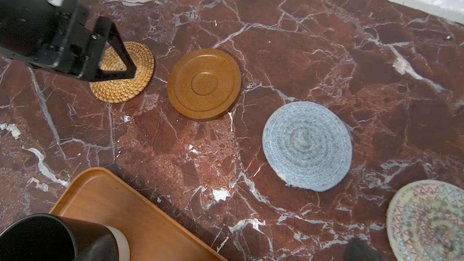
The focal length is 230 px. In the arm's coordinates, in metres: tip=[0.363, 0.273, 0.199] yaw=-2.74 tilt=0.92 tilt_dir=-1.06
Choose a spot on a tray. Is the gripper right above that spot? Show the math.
Tray: at (98, 198)
Going straight down, the gripper lands at: (247, 238)
Error right in the image ≈ -0.190 m
Error up in the image ≈ 0.044 m
Image right, in the arm's axes = (cos(yaw), sin(yaw)) = (cos(-2.74), sin(-2.74)) = (-0.920, -0.391)
Image up, in the arm's axes = (-sin(yaw), cos(yaw)) = (0.391, -0.920)
Move = error right * image right + error up * image up = -0.190 * (-0.920, -0.391) + 0.044 * (0.391, -0.920) = (0.192, 0.034) m
Goal = tip + move = (0.363, 0.273) + (0.192, 0.034) = (0.555, 0.307) m
Length of the move = sqrt(0.192^2 + 0.034^2) = 0.195 m
Lined up (within 0.02 m)? 0.195 >= 0.02, so no
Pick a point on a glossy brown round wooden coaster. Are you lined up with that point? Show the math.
Glossy brown round wooden coaster: at (205, 75)
Going straight down, the gripper lands at: (247, 238)
Error right in the image ≈ -0.052 m
Error up in the image ≈ 0.202 m
Image right, in the arm's axes = (cos(yaw), sin(yaw)) = (cos(-2.74), sin(-2.74)) = (-0.920, -0.391)
Image up, in the arm's axes = (-sin(yaw), cos(yaw)) = (0.391, -0.920)
Move = error right * image right + error up * image up = -0.052 * (-0.920, -0.391) + 0.202 * (0.391, -0.920) = (0.127, -0.166) m
Goal = tip + move = (0.363, 0.273) + (0.127, -0.166) = (0.490, 0.107) m
Length of the move = sqrt(0.127^2 + (-0.166)^2) = 0.209 m
Lined up (within 0.02 m)? 0.209 >= 0.02, so no
